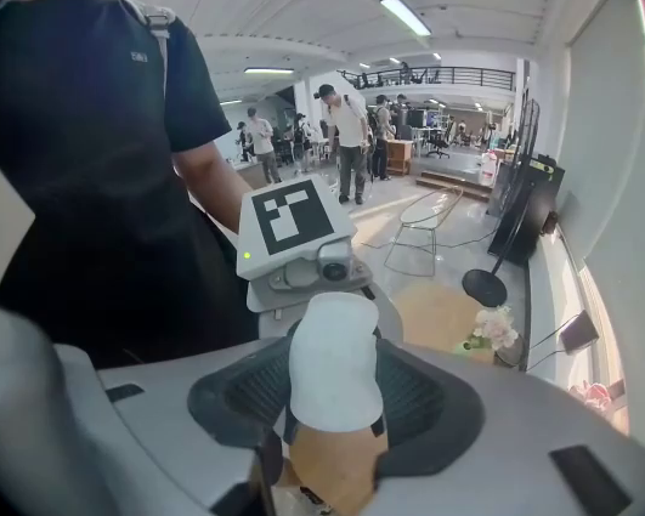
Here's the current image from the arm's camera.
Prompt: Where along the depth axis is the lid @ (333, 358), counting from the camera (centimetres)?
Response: roughly 10.2 cm

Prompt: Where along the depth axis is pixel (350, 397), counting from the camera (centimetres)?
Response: roughly 9.4 cm

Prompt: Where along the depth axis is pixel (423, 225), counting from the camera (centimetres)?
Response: roughly 127.0 cm

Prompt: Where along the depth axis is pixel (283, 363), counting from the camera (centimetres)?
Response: roughly 10.0 cm

